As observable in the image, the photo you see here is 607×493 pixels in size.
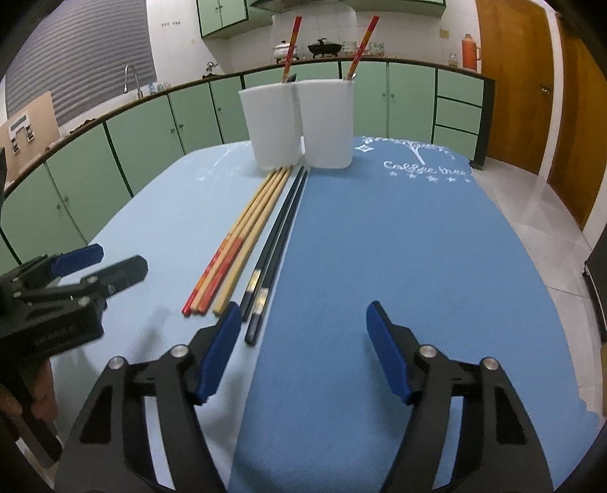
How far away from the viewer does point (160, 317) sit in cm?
15.1

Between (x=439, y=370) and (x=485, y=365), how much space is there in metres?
0.022

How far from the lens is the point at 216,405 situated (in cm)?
10.4

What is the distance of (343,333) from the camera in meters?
0.134

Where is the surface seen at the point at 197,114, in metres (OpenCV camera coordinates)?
(-0.815, -1.024, 1.430)

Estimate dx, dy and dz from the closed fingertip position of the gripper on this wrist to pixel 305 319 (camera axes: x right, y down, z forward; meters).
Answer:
(-0.001, 0.009, 0.015)

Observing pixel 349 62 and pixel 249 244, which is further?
pixel 349 62

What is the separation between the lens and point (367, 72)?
132.5 cm

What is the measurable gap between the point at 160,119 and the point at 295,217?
1.563 m

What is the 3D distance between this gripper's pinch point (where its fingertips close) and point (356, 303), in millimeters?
39

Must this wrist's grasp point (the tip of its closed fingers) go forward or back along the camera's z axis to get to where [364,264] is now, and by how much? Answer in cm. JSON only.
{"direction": "forward", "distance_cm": 4.5}

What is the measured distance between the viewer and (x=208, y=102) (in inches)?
58.54

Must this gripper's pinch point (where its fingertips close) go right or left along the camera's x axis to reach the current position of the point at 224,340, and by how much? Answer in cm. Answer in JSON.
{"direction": "left", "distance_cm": 3.5}

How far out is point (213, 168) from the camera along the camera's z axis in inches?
14.24

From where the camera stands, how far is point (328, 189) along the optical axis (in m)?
0.263

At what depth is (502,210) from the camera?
101.8 centimetres

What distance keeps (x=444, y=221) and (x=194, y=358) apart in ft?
0.768

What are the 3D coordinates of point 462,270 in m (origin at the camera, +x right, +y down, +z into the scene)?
(0.129, 0.018, 0.157)

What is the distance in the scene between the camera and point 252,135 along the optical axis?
29.7 cm

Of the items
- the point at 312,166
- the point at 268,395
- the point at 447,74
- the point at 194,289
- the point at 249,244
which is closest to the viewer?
the point at 268,395

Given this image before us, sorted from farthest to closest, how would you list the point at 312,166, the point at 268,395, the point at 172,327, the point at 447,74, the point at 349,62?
the point at 349,62 > the point at 447,74 > the point at 312,166 > the point at 172,327 > the point at 268,395

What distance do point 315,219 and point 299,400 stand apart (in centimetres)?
16.1

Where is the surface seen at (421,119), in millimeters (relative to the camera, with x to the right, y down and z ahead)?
(883, -971, 1402)

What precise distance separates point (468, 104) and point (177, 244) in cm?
191.5

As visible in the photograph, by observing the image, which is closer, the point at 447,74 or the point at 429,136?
the point at 447,74

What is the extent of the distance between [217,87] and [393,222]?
6.678ft

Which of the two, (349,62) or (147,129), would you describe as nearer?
(147,129)
